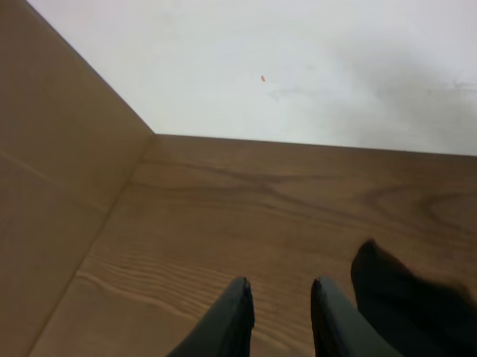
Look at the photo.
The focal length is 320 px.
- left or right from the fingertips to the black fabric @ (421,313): right
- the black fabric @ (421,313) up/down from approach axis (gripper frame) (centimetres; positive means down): 28
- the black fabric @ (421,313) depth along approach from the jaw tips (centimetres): 23
